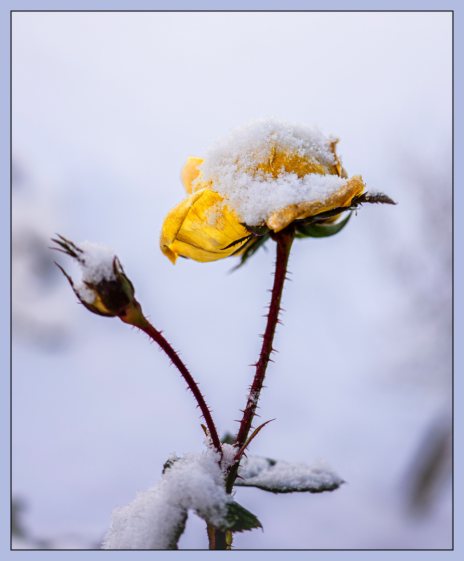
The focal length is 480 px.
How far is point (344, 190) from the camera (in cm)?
11.8
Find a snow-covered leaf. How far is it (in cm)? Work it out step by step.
Location: (287, 476)
Edges: (238, 471), (343, 481)
Apparent size = √((343 - 238)² + (481 - 471)²) = 105 px
Physical size ≈ 3.3 cm
Distance from the camera = focal length × physical size / apparent size = 480 × 3.3 / 105 = 15.1 cm
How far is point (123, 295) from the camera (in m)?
0.11
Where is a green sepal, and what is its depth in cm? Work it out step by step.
Location: (320, 229)
Edges: (295, 233), (346, 224)
Apparent size = √((346 - 295)² + (233 - 224)²) = 52 px
Physical size ≈ 1.6 cm
Distance from the camera = focal length × physical size / apparent size = 480 × 1.6 / 52 = 14.8 cm
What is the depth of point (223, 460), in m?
0.12
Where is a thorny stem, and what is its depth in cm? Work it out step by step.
Location: (269, 332)
Edges: (233, 478), (292, 224)
Apparent size = √((292 - 233)² + (478 - 224)²) = 261 px
Physical size ≈ 7.0 cm
Distance from the camera = focal length × physical size / apparent size = 480 × 7.0 / 261 = 12.9 cm
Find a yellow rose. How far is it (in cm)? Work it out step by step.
Location: (254, 188)
Edges: (161, 232), (335, 151)
Apparent size = √((335 - 161)² + (232 - 151)²) = 192 px
Physical size ≈ 5.0 cm
Distance from the camera = focal length × physical size / apparent size = 480 × 5.0 / 192 = 12.5 cm
